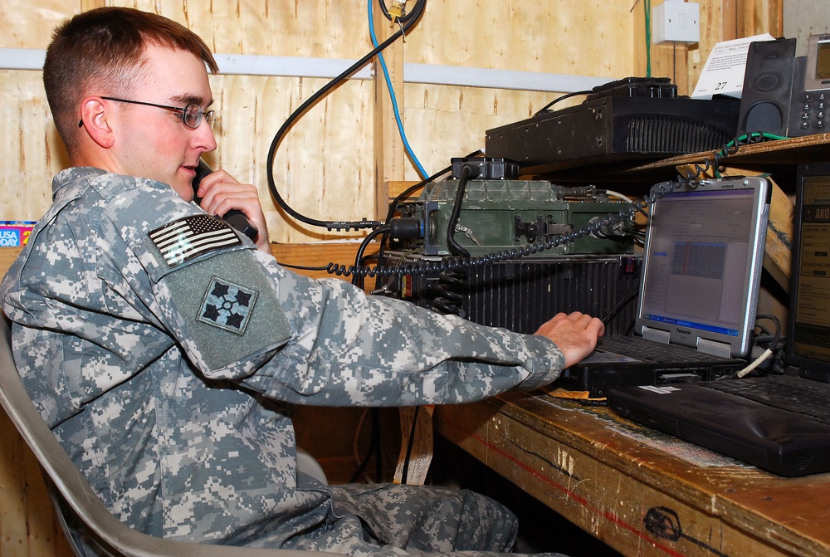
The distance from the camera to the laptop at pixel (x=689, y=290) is 1384 mm.
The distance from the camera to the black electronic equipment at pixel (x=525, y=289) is 1440 mm.
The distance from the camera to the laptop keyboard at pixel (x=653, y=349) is 1339 mm.
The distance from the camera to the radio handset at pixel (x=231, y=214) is 1423 mm.
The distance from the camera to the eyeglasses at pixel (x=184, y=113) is 1217 mm.
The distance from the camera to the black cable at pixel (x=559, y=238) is 1450 mm.
